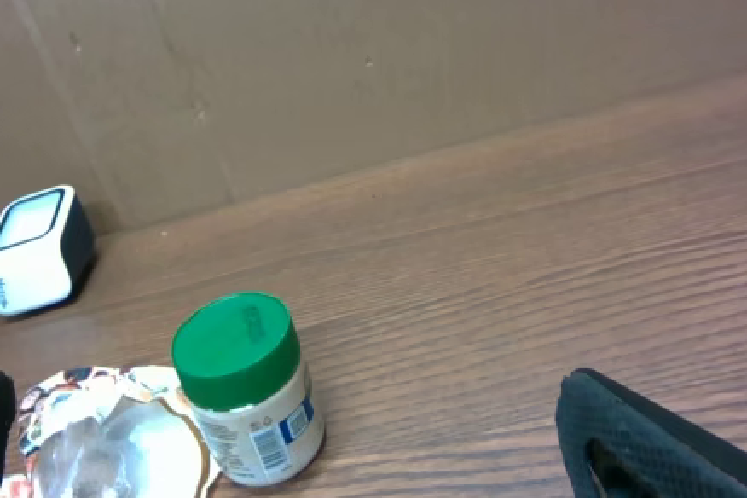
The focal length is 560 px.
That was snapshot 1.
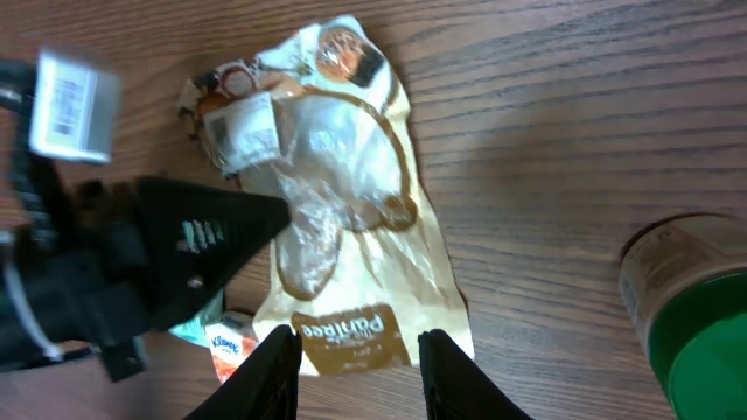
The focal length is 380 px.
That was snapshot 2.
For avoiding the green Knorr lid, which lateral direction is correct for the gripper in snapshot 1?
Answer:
right
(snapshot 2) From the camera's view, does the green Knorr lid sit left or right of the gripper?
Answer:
right
